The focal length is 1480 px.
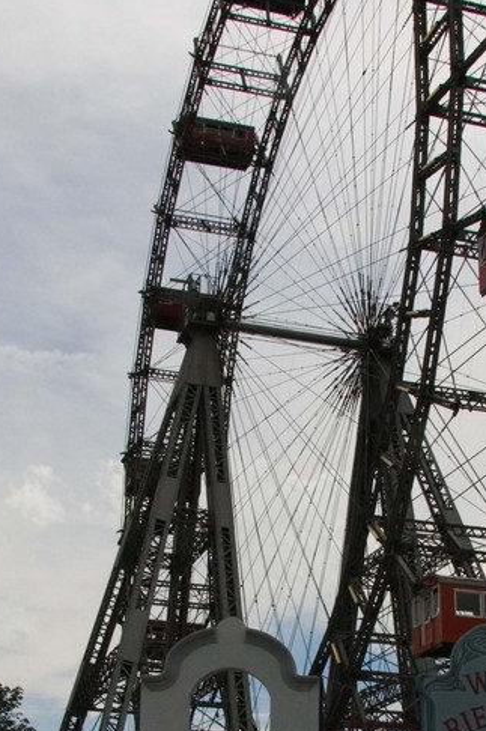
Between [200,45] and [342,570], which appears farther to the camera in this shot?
[200,45]

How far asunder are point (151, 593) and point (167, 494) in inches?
125

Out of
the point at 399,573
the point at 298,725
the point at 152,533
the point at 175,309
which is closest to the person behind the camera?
the point at 298,725

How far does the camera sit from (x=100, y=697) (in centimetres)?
4513

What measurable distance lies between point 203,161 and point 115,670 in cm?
1761

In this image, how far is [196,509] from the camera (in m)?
45.6

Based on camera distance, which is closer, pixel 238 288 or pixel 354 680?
pixel 354 680

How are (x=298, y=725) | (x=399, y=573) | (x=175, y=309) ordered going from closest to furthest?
(x=298, y=725)
(x=399, y=573)
(x=175, y=309)

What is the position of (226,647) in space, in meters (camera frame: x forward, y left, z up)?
(29.57, 0.33, -5.67)

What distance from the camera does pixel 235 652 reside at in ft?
97.0

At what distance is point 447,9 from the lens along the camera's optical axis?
1371 inches

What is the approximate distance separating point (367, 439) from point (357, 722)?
13.2 m

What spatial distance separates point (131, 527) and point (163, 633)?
3485 millimetres

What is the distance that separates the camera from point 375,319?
39369 millimetres

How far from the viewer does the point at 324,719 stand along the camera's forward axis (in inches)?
1482

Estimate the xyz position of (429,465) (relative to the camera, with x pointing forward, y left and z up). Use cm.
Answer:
(3944, -501, -269)

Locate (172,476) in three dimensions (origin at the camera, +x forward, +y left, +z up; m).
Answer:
(43.13, 2.06, -3.23)

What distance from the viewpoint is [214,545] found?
137ft

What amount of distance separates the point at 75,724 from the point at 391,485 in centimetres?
1554

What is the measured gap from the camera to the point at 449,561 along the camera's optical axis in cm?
3724

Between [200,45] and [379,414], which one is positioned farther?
[200,45]

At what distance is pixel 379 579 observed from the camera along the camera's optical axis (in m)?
35.7

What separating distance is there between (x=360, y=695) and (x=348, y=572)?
3.29m
